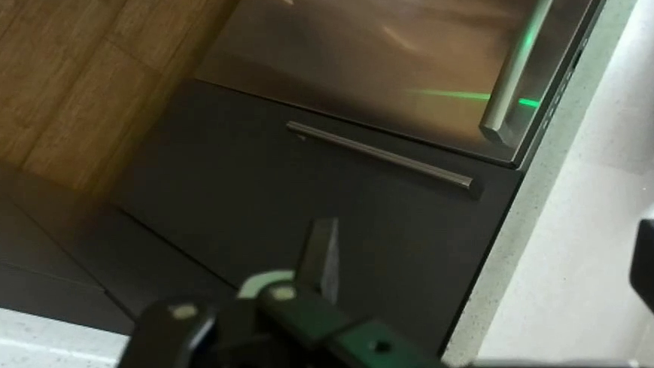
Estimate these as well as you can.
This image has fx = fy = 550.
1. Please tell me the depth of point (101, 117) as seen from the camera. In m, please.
1.127 m
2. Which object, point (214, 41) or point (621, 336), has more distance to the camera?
point (214, 41)
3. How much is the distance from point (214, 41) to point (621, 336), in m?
0.984 m
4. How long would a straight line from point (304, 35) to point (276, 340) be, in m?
0.888 m
